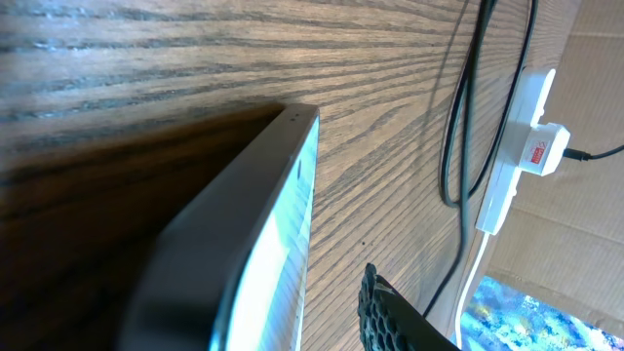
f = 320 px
(1) Would a move to the left bring the gripper in line with the white adapter located at (533, 142)?
Solution: No
(2) Along the approach vector, what's the offset from the TCP to the white adapter located at (533, 142), in centimetres? Reply in plain English.
Solution: Moving straight along its axis, the tool tip reaches the level of the white adapter located at (533, 142) after 24.8 centimetres.
